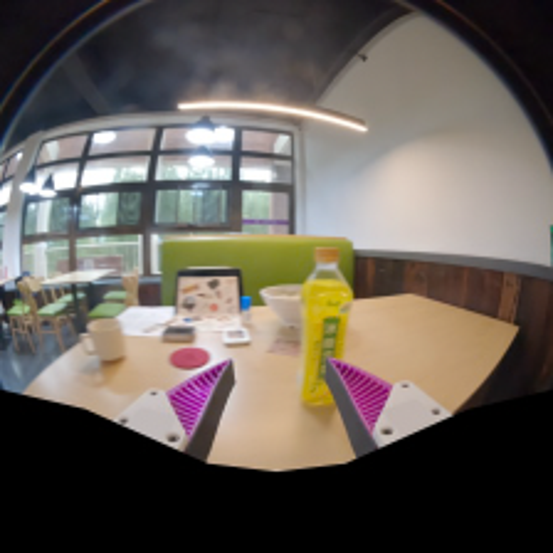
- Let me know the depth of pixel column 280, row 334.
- 55.5 cm
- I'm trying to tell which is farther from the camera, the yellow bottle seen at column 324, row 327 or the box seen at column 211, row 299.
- the box
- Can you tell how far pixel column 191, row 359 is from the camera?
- 40.2 cm
